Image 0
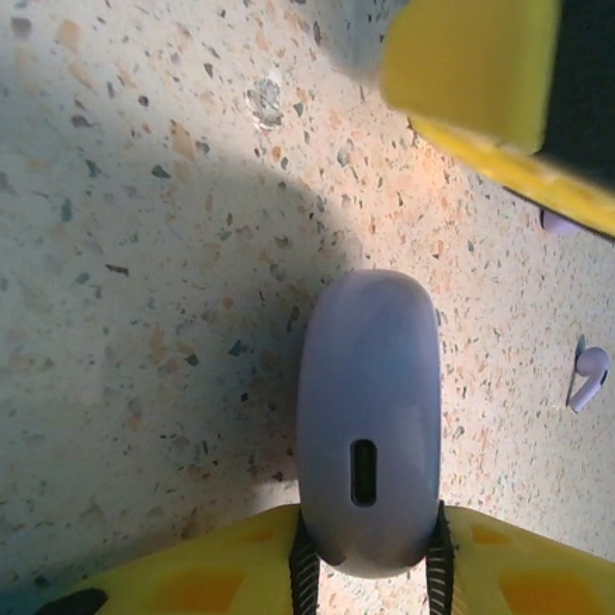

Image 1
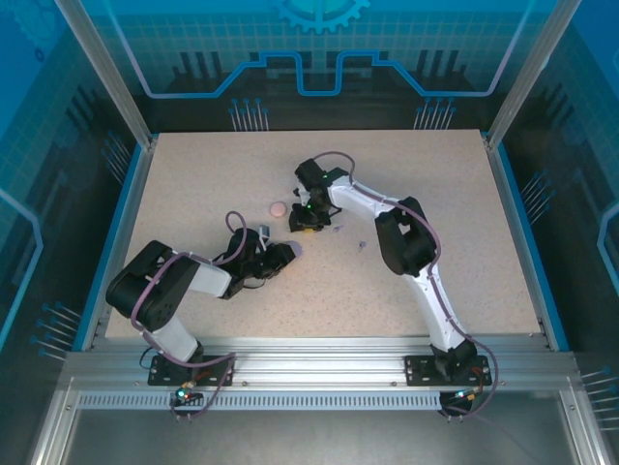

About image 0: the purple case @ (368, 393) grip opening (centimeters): 2
